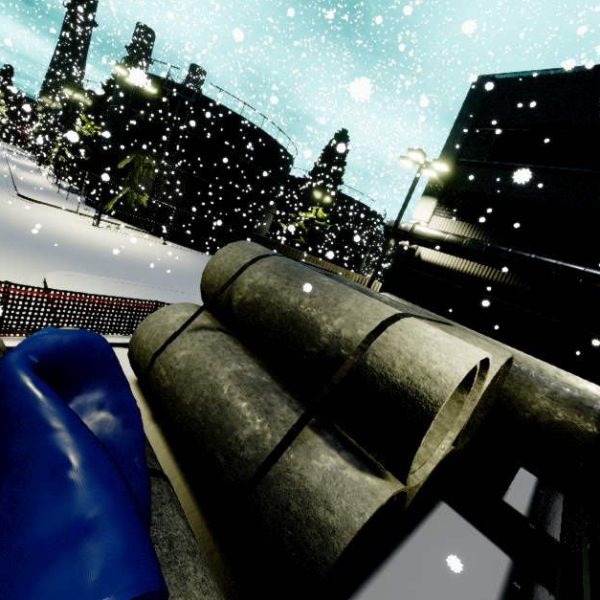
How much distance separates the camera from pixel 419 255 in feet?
53.6

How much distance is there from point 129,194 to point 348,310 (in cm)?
2803

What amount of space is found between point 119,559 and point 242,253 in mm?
5573

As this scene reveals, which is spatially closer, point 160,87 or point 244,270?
point 244,270

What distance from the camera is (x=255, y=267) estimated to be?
6.08 m

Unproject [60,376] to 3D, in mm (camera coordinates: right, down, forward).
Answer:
(-2219, 709, 2854)

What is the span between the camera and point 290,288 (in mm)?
5332

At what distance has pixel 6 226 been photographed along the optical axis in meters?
14.0

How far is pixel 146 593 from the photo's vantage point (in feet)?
5.56

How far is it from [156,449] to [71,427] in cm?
364

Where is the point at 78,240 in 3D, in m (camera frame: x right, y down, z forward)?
(-11.84, -3.20, 16.47)

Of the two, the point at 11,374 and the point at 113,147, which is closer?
the point at 11,374

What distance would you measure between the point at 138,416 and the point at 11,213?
20.1 metres

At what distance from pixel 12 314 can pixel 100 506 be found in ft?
22.2

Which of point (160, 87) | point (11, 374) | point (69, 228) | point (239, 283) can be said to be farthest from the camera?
point (160, 87)

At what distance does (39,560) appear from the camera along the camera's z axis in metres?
1.54

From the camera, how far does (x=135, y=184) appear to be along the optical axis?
85.4 ft

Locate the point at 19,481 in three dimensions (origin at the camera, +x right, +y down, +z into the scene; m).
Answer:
(-1.69, 1.10, 1.85)

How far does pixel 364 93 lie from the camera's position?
234 centimetres

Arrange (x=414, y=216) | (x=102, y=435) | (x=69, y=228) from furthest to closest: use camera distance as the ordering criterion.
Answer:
(x=69, y=228) → (x=414, y=216) → (x=102, y=435)

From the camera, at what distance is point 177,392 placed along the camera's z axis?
16.2 feet

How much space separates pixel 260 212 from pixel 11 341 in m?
27.1

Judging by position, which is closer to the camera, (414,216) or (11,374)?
(11,374)
